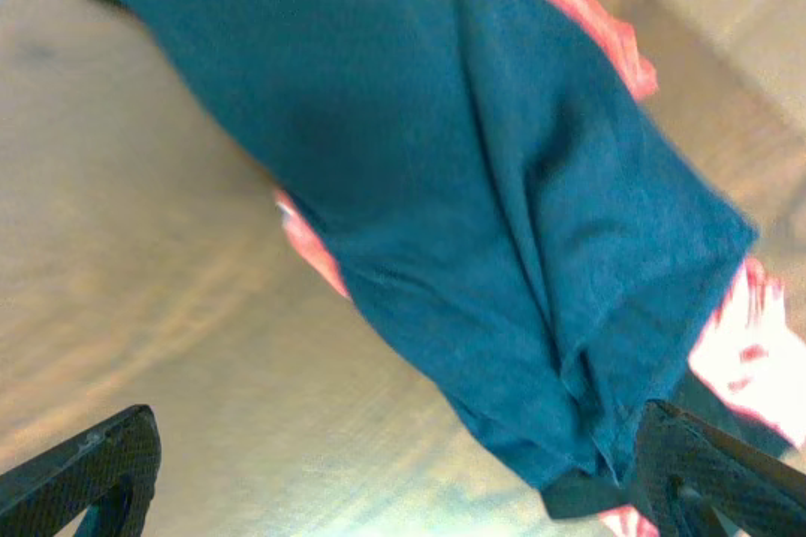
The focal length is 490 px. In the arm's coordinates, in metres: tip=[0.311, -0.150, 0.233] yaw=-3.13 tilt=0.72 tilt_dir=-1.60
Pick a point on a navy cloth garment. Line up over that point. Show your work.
Navy cloth garment: at (539, 247)
Spot straight below the gripper: (384, 419)
Gap right in the picture ≈ 0.097 m
Gap up in the picture ≈ 0.105 m
Picture right, in the arm's axes = (cos(yaw), sin(yaw)) = (cos(-3.13), sin(-3.13)) = (-1.000, -0.012)
Picture up, in the arm's axes = (-sin(yaw), cos(yaw)) = (0.012, -1.000)
Move = gap right · picture right + gap up · picture up = 0.097 · (-1.000, -0.012) + 0.105 · (0.012, -1.000) = (-0.096, -0.106) m
Target = tip + move = (0.311, -0.150) + (-0.096, -0.106) = (0.215, -0.256) m
Length of the move = √((-0.096)² + (-0.106)²) = 0.143 m
Lined up before the move (within 0.02 m)? 0.143 ≥ 0.02, so no
